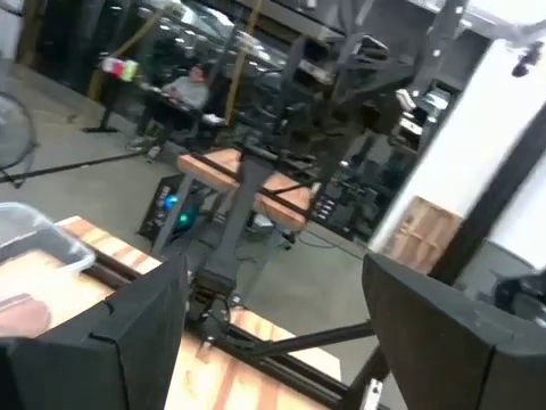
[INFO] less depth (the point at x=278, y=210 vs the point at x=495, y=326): the point at x=495, y=326
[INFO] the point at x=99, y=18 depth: 15.4 ft
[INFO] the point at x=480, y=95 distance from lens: 15.0 ft
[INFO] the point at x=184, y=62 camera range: 15.3 ft
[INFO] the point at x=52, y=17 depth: 15.7 ft
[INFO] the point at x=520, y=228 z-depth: 13.8 ft
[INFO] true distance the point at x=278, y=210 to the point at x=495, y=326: 6.2 ft
